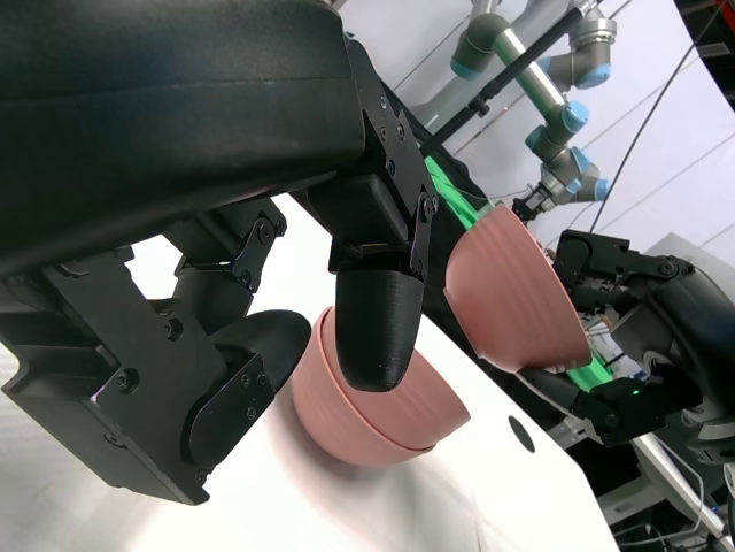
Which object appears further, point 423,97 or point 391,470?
point 423,97

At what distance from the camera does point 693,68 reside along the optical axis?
5.931ft

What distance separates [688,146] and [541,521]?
1955 mm

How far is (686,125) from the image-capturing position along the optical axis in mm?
1864

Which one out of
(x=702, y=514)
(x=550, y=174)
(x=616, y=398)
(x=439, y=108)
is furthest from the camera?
(x=439, y=108)

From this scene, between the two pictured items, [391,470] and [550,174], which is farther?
[550,174]

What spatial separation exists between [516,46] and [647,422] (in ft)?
4.586

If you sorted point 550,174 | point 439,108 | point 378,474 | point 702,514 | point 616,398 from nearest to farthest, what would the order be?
point 616,398 < point 378,474 < point 702,514 < point 550,174 < point 439,108

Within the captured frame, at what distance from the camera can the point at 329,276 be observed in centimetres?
50.4

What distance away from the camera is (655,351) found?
0.278 metres

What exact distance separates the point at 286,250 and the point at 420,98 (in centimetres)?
178.1

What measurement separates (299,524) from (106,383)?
0.687 ft

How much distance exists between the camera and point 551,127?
4.239 ft

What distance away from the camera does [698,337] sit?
0.830 feet

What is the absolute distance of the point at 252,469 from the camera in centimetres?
25.1

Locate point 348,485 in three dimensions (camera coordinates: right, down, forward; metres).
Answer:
(-0.017, 0.140, 0.303)

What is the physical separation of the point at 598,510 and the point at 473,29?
1.416 meters

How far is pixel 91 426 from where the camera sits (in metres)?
0.082

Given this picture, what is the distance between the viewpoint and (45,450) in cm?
17.9

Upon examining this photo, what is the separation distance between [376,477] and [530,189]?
4.236 ft

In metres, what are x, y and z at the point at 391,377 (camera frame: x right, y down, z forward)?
(0.005, 0.031, 0.137)

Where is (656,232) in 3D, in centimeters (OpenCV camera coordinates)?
(124.3, -19.0, 198.8)

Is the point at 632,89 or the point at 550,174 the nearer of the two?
the point at 550,174
